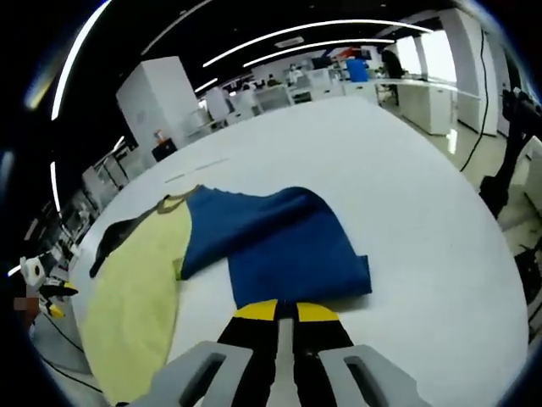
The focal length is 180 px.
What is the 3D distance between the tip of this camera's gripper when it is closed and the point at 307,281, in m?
0.015

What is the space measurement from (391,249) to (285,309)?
0.092m

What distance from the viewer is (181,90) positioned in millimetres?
2299

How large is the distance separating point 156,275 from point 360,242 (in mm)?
236

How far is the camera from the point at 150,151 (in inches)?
97.80

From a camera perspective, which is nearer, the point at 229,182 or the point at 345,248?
the point at 345,248

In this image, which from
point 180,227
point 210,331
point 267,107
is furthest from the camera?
point 267,107

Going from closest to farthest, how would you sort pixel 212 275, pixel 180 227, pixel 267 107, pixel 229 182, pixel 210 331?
1. pixel 210 331
2. pixel 212 275
3. pixel 180 227
4. pixel 229 182
5. pixel 267 107

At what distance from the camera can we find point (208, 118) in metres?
2.321

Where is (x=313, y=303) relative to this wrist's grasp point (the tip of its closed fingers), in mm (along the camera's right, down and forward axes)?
(11, 4, -16)

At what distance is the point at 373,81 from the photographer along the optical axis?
1.529 metres

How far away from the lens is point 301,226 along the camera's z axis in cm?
16.6

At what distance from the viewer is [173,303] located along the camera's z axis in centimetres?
14.2

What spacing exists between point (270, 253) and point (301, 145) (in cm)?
25.3

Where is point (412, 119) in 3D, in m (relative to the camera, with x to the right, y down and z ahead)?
(2.147, -1.601, 2.001)

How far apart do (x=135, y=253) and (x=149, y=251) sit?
5.9 centimetres

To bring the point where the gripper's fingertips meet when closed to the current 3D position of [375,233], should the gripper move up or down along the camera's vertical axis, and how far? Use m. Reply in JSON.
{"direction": "up", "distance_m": 0.042}

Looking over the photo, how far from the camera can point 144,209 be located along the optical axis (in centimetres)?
41.2

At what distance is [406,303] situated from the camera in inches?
3.44

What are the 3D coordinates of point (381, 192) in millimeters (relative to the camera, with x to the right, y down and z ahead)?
(107, -26, 169)

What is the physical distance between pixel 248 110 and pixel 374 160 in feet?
7.513

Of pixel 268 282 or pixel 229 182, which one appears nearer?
pixel 268 282

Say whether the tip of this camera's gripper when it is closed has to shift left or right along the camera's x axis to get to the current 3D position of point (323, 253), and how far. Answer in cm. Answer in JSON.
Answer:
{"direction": "right", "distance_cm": 2.1}

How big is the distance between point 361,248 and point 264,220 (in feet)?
0.314

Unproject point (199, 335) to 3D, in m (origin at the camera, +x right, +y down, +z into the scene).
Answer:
(-0.068, 0.098, 0.115)

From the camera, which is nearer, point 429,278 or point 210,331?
point 429,278

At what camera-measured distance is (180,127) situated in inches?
94.52
